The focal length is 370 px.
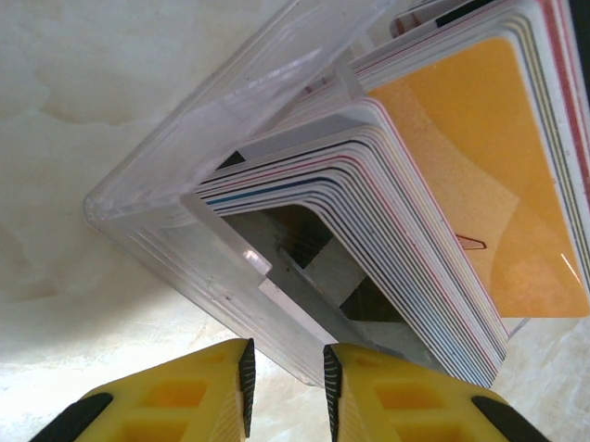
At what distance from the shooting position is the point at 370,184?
0.063m

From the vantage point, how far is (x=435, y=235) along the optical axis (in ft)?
0.241

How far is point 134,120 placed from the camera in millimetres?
93

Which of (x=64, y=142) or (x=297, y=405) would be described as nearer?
(x=64, y=142)

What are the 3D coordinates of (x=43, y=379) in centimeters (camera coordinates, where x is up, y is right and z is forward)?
(-4.2, -6.7, 9.4)

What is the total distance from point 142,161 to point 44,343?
0.177 feet

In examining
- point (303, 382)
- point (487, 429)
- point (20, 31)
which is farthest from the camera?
point (303, 382)

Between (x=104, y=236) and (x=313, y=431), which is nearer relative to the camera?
(x=104, y=236)

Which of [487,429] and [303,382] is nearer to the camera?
[487,429]

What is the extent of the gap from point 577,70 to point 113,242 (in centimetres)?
11.1

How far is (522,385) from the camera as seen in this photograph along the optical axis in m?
0.250

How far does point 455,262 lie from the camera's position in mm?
79

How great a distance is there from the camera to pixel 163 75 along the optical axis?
0.311 ft

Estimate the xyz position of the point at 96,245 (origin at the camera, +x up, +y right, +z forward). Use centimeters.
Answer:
(-0.6, -5.2, 9.4)

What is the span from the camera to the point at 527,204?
0.266ft

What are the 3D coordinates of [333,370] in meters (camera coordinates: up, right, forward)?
(-0.034, 0.009, 0.083)

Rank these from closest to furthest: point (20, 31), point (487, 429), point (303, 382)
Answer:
point (487, 429) → point (20, 31) → point (303, 382)

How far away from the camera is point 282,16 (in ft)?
0.356

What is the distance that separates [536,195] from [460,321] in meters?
0.032

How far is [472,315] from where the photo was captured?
0.284 feet

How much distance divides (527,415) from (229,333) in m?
0.262

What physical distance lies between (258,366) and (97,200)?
0.078m
